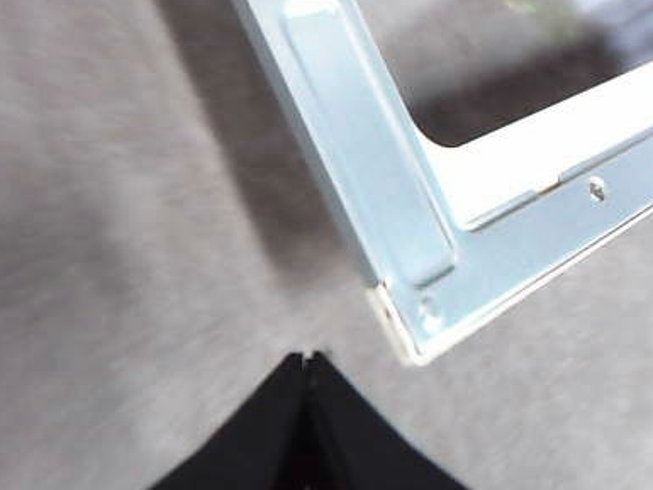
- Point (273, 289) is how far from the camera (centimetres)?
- It's 20.9 centimetres away.
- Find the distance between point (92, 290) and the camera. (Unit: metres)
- Maybe 0.180 metres.
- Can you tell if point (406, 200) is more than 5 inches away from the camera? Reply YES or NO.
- YES
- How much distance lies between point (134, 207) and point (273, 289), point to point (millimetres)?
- They're about 44 millimetres apart.
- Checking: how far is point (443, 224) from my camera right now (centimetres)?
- I'd say 19.0 centimetres.
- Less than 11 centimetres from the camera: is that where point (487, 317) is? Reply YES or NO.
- NO
